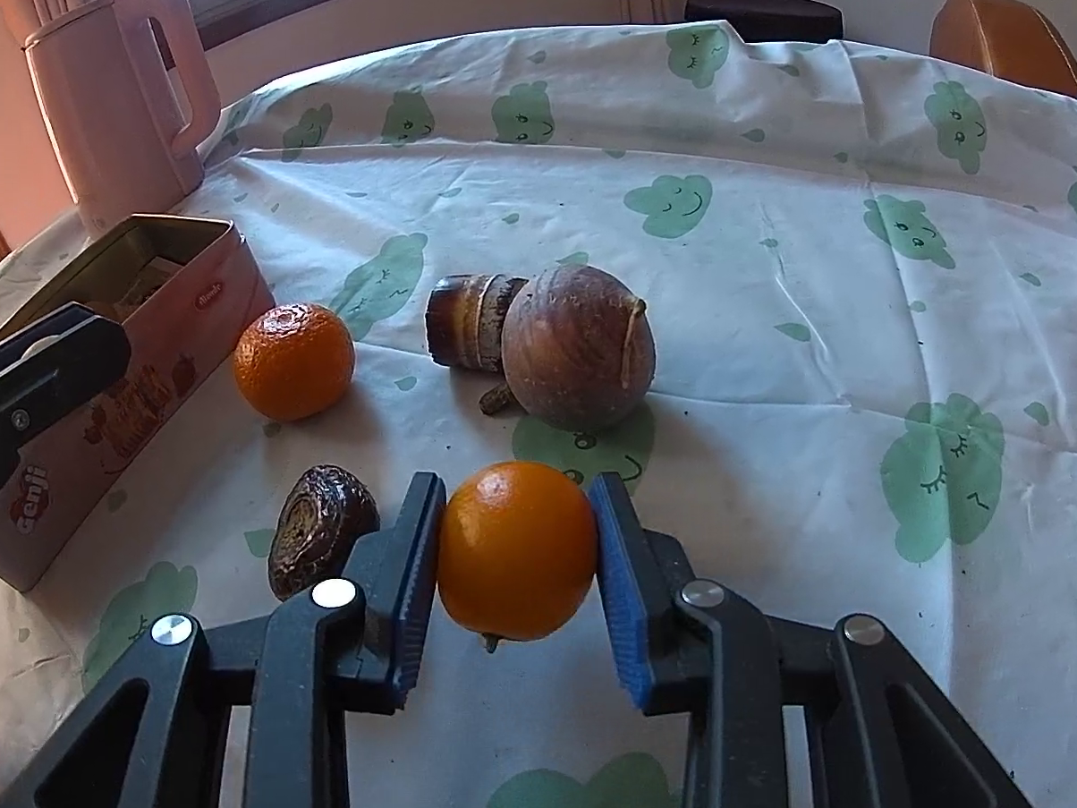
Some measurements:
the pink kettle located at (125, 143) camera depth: 37 centimeters
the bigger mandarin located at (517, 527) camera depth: 10 centimeters
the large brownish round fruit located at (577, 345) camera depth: 14 centimeters
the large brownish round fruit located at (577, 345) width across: 4 centimeters
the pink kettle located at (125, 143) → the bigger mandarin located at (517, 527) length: 48 centimeters
